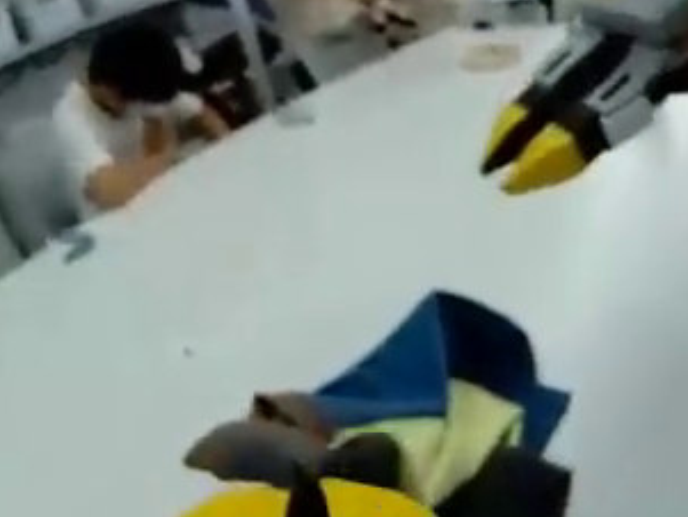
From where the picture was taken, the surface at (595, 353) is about thirty-eight centimetres away.
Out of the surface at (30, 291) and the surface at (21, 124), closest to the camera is the surface at (30, 291).
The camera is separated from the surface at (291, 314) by fifty-two centimetres.
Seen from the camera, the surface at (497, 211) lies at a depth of sixty-one centimetres.
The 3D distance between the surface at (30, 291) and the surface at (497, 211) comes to seventy-seven centimetres.
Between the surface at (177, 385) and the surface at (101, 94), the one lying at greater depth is the surface at (101, 94).
